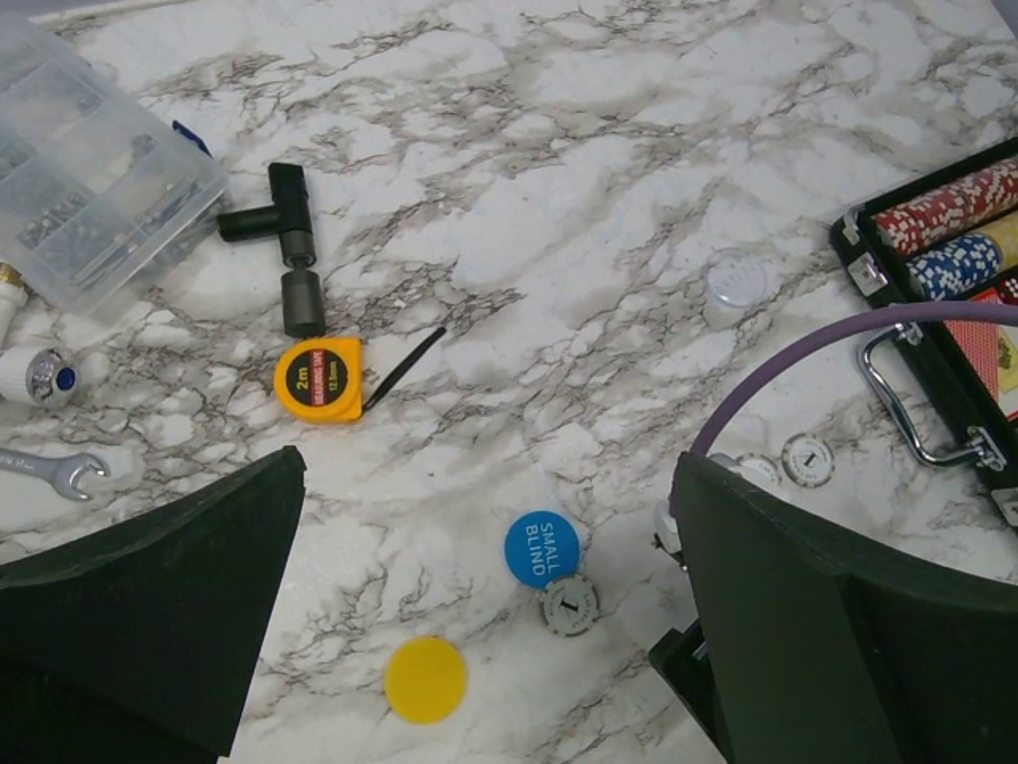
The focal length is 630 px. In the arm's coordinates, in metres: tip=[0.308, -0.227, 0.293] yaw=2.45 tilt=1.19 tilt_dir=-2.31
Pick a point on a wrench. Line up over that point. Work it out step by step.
Wrench: pixel (66, 470)
Where the gripper would land: (449, 545)
Gap right in the image ≈ -0.245 m
Gap up in the image ≈ 0.043 m
Image right, in the arm's axes = (cos(yaw), sin(yaw)) = (cos(2.45), sin(2.45)) = (-0.770, 0.638)
Image up, in the arm's axes = (-sin(yaw), cos(yaw)) = (-0.638, -0.770)
Move = gap right × image right + gap up × image up = -0.245 × (-0.770, 0.638) + 0.043 × (-0.638, -0.770) = (0.161, -0.189) m
New position = tip + move = (0.308, -0.227) + (0.161, -0.189) = (0.469, -0.416) m
Distance to move = √(0.161² + (-0.189)²) = 0.248 m
Lined up already (within 0.02 m)? 0.248 ≥ 0.02, so no
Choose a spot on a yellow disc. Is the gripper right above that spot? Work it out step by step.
Yellow disc: pixel (425, 675)
Where the gripper would land: (449, 545)
Gap right in the image ≈ -0.012 m
Gap up in the image ≈ -0.079 m
Image right, in the arm's axes = (cos(yaw), sin(yaw)) = (cos(2.45), sin(2.45)) = (-0.770, 0.638)
Image up, in the arm's axes = (-sin(yaw), cos(yaw)) = (-0.638, -0.770)
Move = gap right × image right + gap up × image up = -0.012 × (-0.770, 0.638) + (-0.079) × (-0.638, -0.770) = (0.060, 0.053) m
New position = tip + move = (0.308, -0.227) + (0.060, 0.053) = (0.368, -0.174) m
Distance to move = √(0.060² + 0.053²) = 0.080 m
Lined up (within 0.02 m)? 0.080 ≥ 0.02, so no
